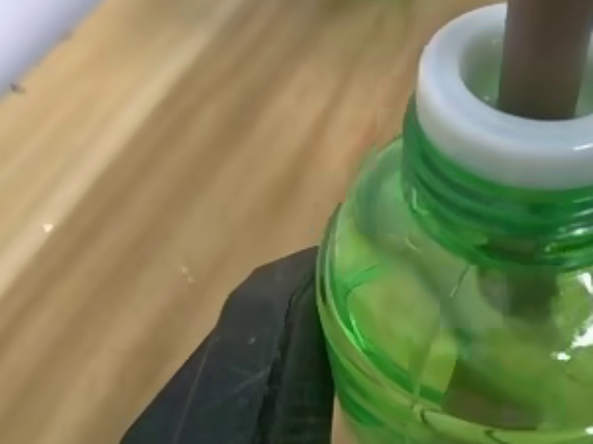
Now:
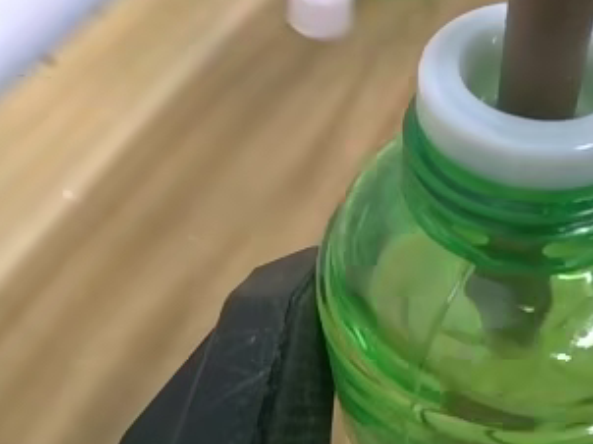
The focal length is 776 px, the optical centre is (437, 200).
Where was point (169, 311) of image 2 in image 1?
[154, 338]
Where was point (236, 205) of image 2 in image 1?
[218, 224]
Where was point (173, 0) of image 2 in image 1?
[143, 19]
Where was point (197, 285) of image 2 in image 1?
[181, 310]
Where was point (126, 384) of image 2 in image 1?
[112, 417]
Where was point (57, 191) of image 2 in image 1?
[32, 221]
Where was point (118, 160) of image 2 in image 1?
[94, 185]
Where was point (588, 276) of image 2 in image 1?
moved
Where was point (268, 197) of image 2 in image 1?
[250, 214]
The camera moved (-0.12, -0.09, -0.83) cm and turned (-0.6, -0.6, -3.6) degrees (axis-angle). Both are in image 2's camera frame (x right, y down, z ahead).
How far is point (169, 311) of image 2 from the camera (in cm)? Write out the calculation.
Same point in image 1: (154, 338)
Lens distortion: small
With the camera's turn undone = (154, 338) rotated by (0.6, 0.6, 3.6) degrees = (156, 311)
Disparity in x = 156 - 169 = -13 px
Pixels from centre = 156 - 437 = -281 px
Depth = (focal length * move right - pixels from centre * move ahead) / disparity = (776 * (-0.12) - (-281) * (-0.83)) / (-13) = (-93.12 - 233.23) / (-13) = -326.35 / (-13) = 25.1 cm
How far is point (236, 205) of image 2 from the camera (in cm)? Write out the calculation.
Same point in image 1: (218, 224)
Lens distortion: small
With the camera's turn undone = (218, 224) rotated by (0.6, 0.6, 3.6) degrees = (226, 202)
Disparity in x = 226 - 236 = -10 px
Pixels from centre = 226 - 437 = -211 px
Depth = (focal length * move right - pixels from centre * move ahead) / disparity = (776 * (-0.12) - (-211) * (-0.83)) / (-10) = (-93.12 - 175.13) / (-10) = -268.25 / (-10) = 26.8 cm
